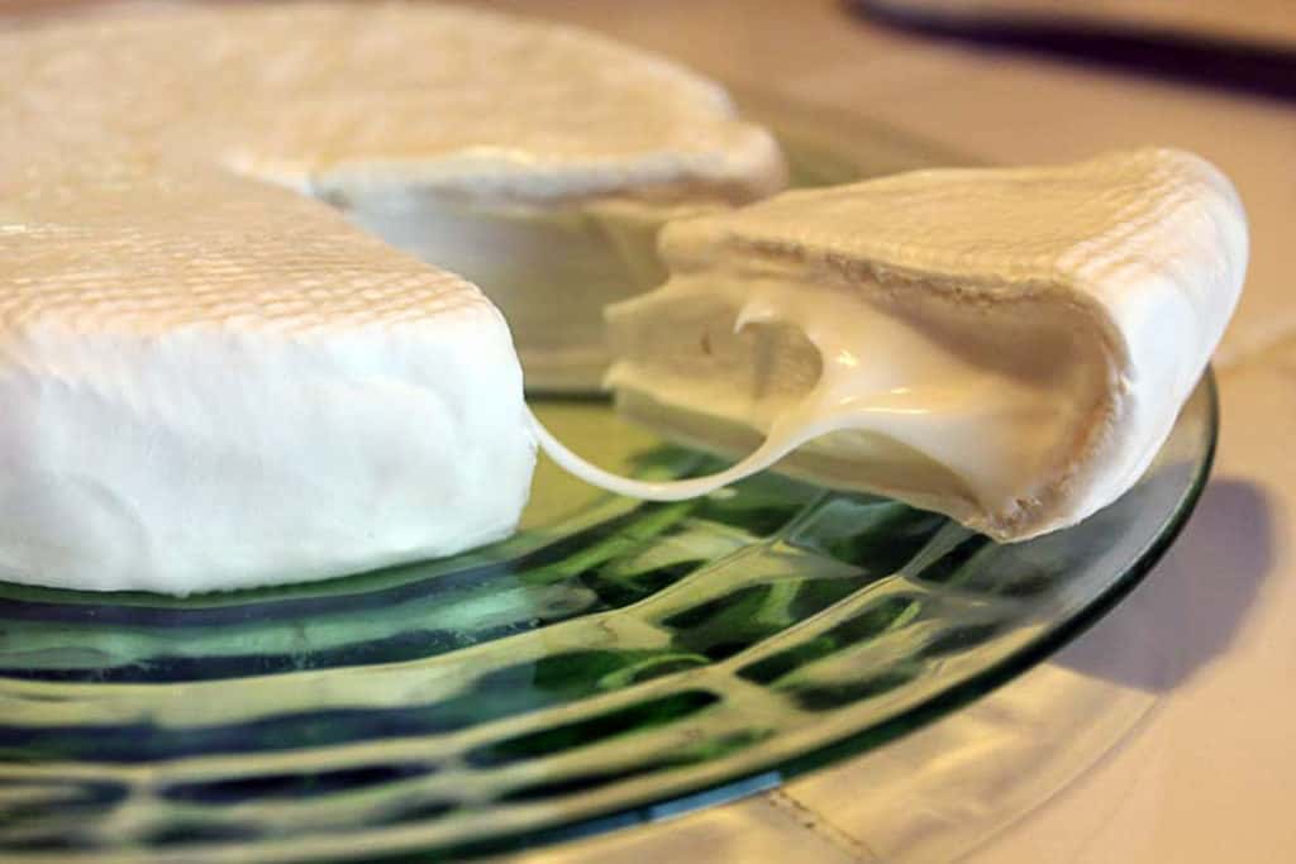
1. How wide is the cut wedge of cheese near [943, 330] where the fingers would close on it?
Around 3.7 cm
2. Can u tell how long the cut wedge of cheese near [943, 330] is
Around 6.4 cm
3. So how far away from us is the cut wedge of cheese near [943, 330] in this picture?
Around 23.0 cm
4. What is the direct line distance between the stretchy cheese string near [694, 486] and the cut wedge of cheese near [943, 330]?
Around 3.0 cm
